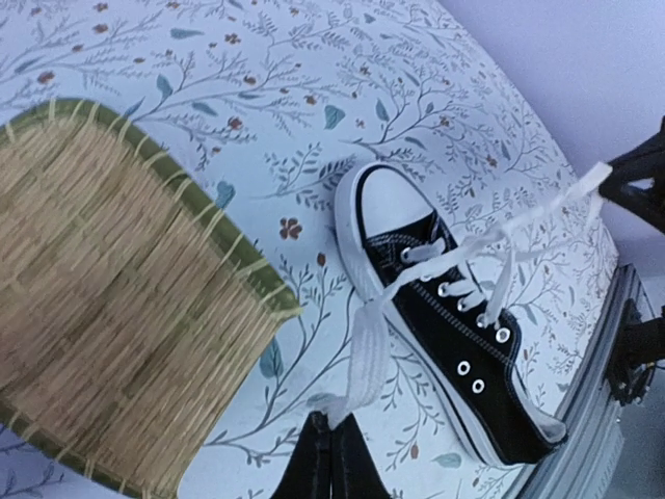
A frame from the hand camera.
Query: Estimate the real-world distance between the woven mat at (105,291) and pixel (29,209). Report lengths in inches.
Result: 2.8 in
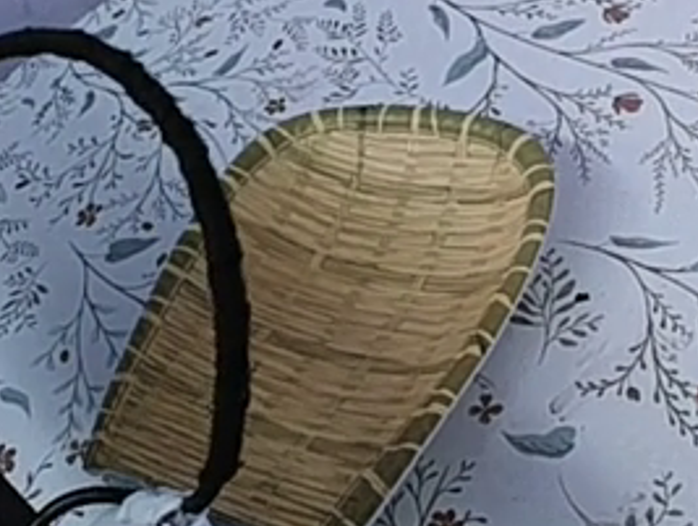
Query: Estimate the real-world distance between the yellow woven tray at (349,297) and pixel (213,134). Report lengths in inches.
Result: 6.8 in
